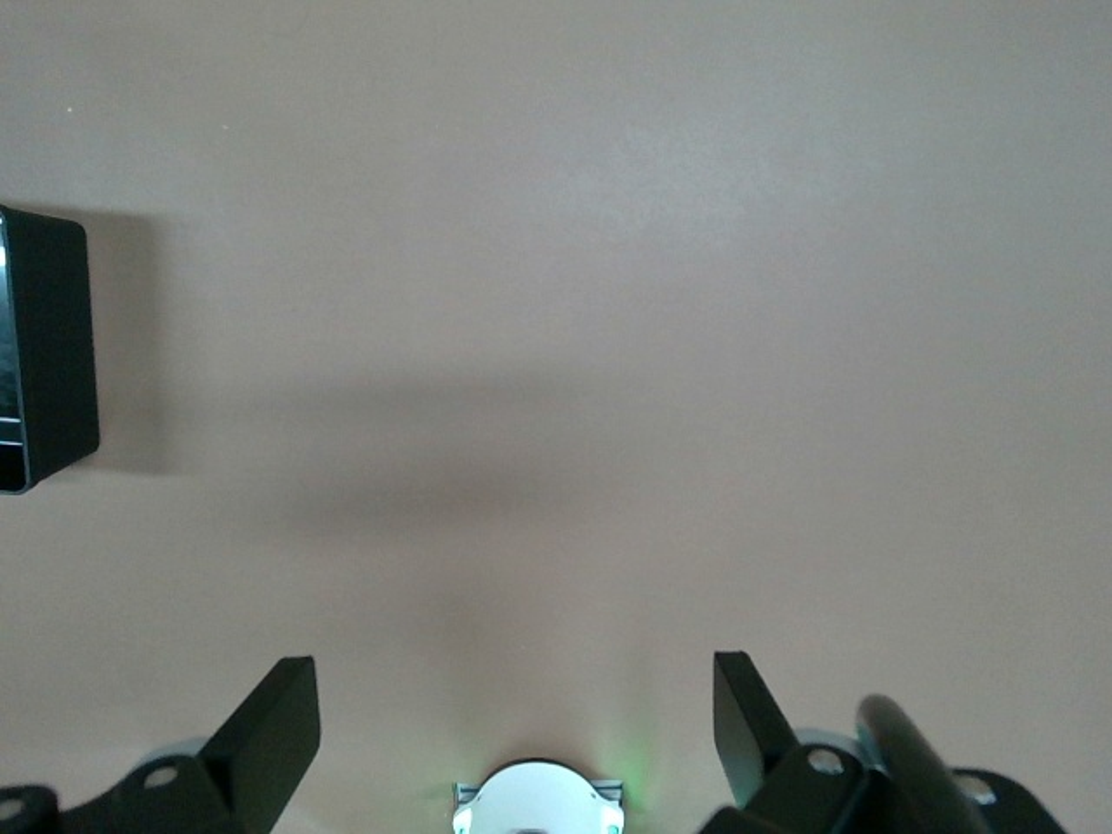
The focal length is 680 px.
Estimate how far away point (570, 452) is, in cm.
65.5
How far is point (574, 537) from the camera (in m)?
0.68
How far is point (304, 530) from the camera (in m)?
0.68
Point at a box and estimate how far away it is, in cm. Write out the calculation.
Location: (44, 348)
Endpoints: (50, 218), (50, 476)
Span in the image = 476 - 218 = 258 px
Actual span ≈ 22.2 cm
Distance = focal length * actual span / span in the image = 680 * 22.2 / 258 = 58.5 cm
